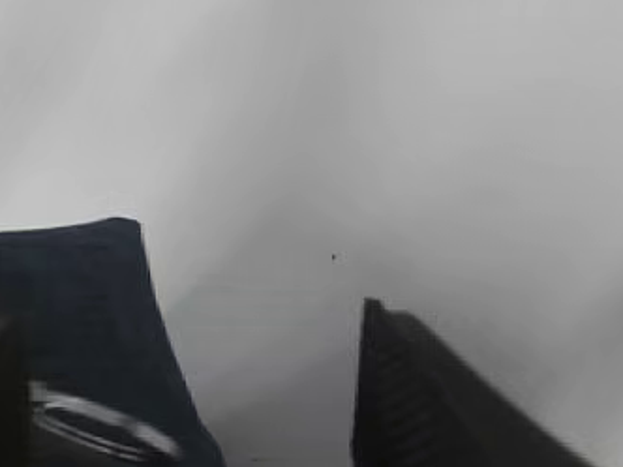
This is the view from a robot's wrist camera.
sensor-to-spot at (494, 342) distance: 9.4 inches
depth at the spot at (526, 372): 9.1 inches
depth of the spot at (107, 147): 14.2 inches
